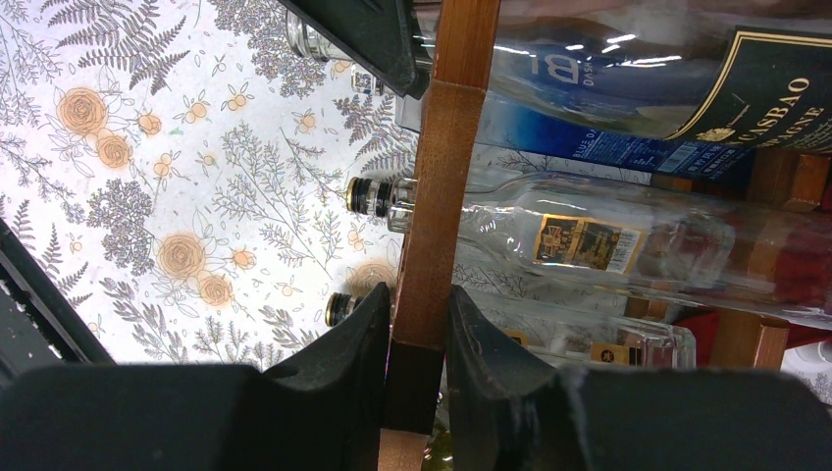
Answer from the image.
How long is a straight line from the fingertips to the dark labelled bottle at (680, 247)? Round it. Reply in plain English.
About 6 inches straight-line.
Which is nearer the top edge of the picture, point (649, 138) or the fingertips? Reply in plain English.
Point (649, 138) is closer to the top edge than the fingertips.
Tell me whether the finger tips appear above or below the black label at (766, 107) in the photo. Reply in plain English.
The finger tips appear below the black label at (766, 107) in the photo.
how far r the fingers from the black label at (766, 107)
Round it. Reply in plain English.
Roughly 7 inches.
